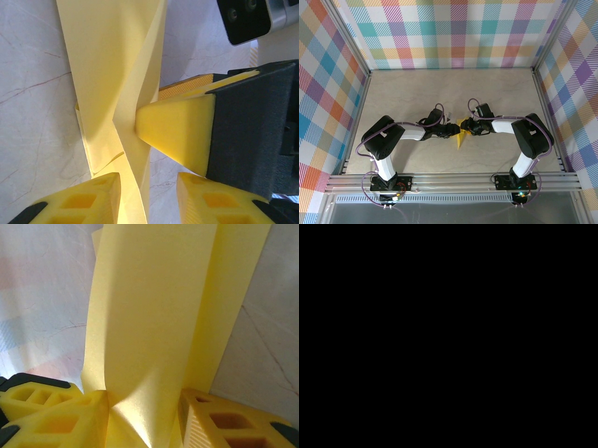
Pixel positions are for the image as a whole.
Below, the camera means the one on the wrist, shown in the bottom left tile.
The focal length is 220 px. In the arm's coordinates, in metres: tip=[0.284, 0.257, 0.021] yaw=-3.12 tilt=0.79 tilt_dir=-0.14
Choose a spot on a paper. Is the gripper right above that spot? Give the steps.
Paper: at (159, 284)
Where the gripper would land: (143, 401)
Offset right in the picture: about 0.005 m
Offset up in the picture: about 0.049 m
Picture right, in the arm's axes = (cos(yaw), sin(yaw)) = (cos(-3.12), sin(-3.12)) = (-1.000, -0.022)
Picture up, in the arm's axes = (-sin(yaw), cos(yaw)) = (0.022, -1.000)
Move = offset right * picture right + offset up * picture up = 0.005 * (-1.000, -0.022) + 0.049 * (0.022, -1.000) = (-0.004, -0.049) m
Goal = tip + move = (0.284, 0.257) + (-0.004, -0.049) = (0.280, 0.208) m
Length of the move = sqrt((-0.004)^2 + (-0.049)^2) = 0.049 m
Lined up (within 0.02 m)? 0.049 >= 0.02, so no
